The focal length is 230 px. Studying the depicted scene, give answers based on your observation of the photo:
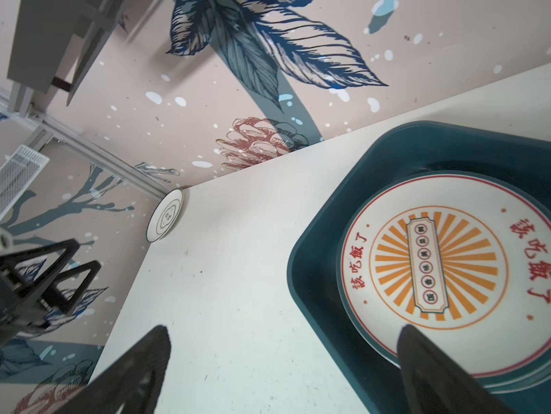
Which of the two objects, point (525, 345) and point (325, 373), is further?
point (325, 373)

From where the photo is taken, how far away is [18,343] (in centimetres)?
57.6

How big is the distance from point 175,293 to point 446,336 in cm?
51.8

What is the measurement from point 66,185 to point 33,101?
205mm

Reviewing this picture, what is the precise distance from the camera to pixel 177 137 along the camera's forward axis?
1.985ft

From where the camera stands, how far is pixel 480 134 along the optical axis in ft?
0.714

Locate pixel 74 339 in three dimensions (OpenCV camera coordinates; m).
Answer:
(-0.538, 0.333, 0.650)

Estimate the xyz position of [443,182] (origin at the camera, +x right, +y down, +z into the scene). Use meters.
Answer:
(0.176, -0.024, 0.234)

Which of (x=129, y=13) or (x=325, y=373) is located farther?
(x=129, y=13)

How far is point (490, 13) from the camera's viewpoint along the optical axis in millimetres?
266

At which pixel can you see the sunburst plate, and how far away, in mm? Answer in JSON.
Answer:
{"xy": [456, 273], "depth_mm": 199}

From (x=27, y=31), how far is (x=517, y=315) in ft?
1.606

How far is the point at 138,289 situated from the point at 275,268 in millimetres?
479

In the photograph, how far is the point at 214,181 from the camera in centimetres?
68.2

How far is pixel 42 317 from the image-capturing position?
31.8 centimetres

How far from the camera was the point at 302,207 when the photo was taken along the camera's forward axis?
41.8cm

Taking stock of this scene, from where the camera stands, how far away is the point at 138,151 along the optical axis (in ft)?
2.298

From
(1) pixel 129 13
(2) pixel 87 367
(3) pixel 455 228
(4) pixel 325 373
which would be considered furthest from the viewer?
(2) pixel 87 367
